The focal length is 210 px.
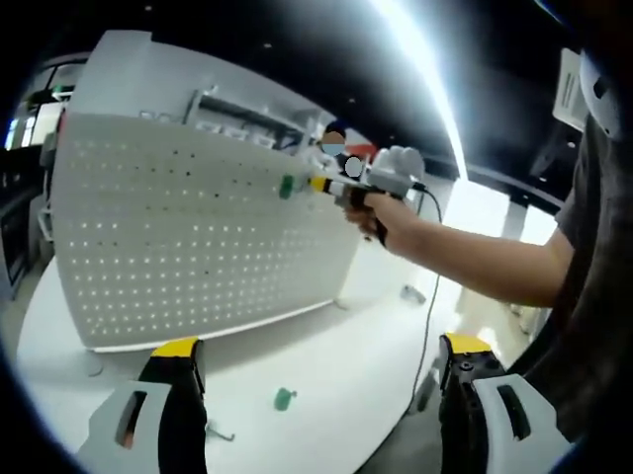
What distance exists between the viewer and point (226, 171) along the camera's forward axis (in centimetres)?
27.9

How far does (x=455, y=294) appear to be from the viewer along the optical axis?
1062mm

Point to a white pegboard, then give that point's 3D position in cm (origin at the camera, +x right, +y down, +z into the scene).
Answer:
(198, 247), at (-18.8, 0.9, 28.8)

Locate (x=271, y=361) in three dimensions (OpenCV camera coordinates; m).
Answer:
(-0.093, 0.233, 0.353)

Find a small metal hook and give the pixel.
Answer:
(211,429)

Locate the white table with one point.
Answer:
(335, 356)

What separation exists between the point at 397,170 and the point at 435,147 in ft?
15.18

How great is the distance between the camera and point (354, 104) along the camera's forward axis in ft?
9.80

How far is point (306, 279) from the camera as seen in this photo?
0.52 meters

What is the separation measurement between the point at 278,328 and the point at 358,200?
345mm

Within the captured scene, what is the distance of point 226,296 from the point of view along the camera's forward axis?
1.172ft

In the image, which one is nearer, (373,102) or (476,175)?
(373,102)

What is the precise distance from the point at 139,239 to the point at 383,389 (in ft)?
1.64

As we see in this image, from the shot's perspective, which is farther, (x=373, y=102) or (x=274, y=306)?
(x=373, y=102)

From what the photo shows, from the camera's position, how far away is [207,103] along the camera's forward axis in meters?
1.68

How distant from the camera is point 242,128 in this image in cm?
239.7

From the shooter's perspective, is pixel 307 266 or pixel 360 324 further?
pixel 360 324

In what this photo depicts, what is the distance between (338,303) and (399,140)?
4.36m

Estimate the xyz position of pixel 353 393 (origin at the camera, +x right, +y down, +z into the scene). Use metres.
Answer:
(0.064, 0.288, 0.319)

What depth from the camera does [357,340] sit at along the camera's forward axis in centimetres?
49.5
